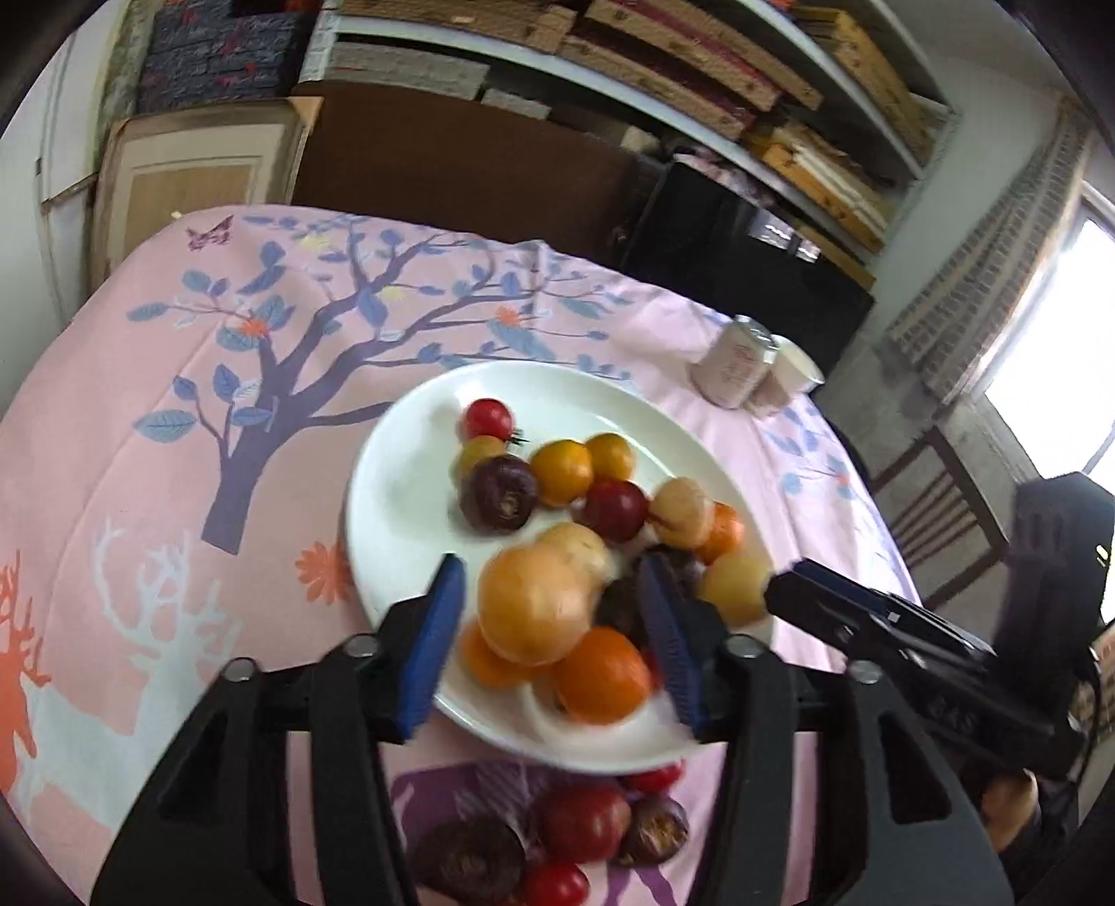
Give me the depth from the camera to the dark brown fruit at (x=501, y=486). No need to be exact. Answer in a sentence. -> The dark brown fruit at (x=501, y=486) has a depth from the camera of 21 centimeters.
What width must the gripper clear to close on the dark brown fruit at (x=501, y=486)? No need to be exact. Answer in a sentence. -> The real width of the dark brown fruit at (x=501, y=486) is roughly 4 centimeters.
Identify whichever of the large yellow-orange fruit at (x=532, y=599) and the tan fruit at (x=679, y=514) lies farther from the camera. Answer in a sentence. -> Of the large yellow-orange fruit at (x=532, y=599) and the tan fruit at (x=679, y=514), the one sitting further away is the tan fruit.
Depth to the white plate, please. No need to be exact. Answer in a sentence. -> Seen from the camera, the white plate lies at a depth of 20 centimeters.
